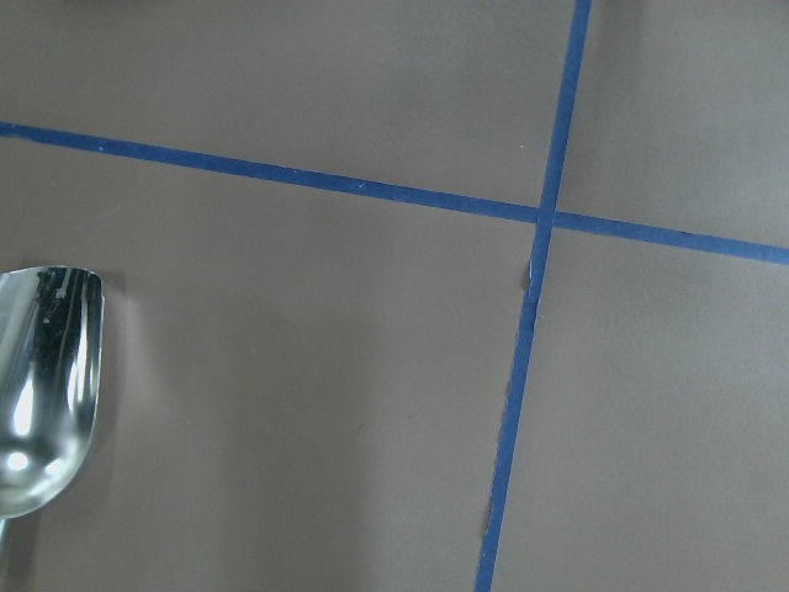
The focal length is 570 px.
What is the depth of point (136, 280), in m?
0.368
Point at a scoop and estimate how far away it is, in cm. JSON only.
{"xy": [51, 305], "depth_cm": 35.5}
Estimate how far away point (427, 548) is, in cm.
36.1
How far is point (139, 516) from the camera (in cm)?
36.7
